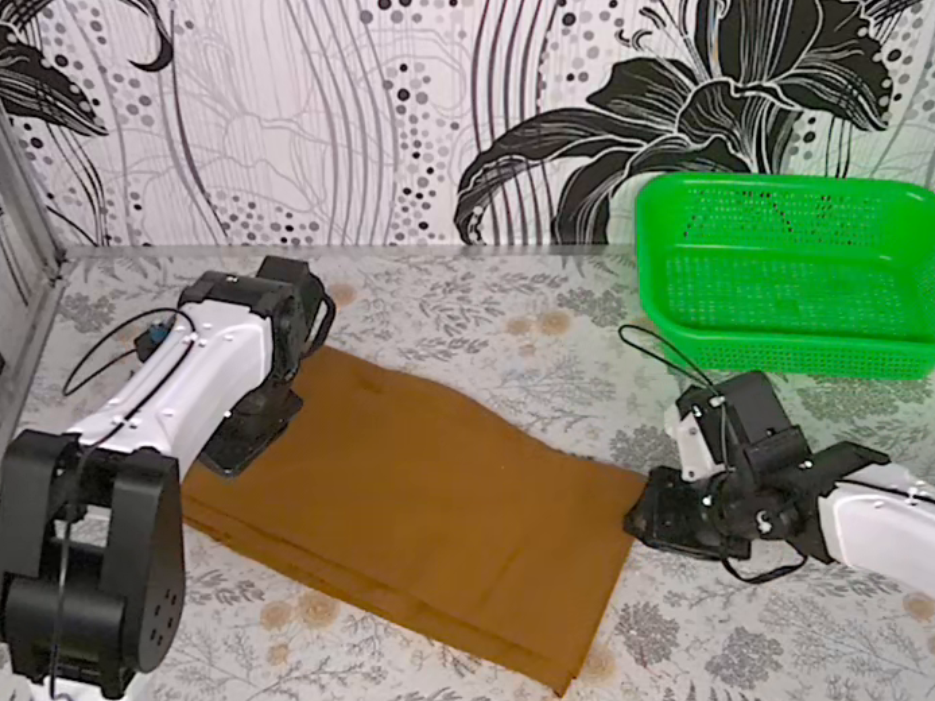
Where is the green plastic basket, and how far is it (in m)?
(747, 275), 1.211 m
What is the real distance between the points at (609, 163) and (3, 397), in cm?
77.1
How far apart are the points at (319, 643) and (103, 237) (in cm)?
62.8
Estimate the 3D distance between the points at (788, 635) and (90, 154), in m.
0.923
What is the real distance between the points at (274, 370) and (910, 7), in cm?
77.6
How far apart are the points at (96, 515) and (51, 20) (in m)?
0.703
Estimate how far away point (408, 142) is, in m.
1.158
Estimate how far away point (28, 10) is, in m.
1.018
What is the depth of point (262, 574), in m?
0.960
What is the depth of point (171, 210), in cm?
123.0
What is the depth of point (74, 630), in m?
0.531
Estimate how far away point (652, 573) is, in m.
0.961
